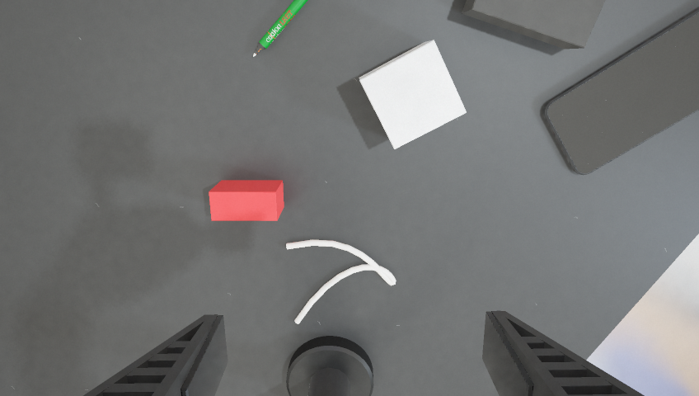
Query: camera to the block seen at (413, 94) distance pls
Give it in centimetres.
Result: 35.2 cm.
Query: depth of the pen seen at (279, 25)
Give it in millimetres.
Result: 380 mm.
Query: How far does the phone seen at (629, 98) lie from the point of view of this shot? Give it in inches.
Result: 15.5 in.
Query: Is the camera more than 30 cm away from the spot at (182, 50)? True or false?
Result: True.
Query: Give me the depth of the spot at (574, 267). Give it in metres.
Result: 0.449 m.
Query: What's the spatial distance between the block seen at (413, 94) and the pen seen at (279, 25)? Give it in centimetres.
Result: 12.7 cm.
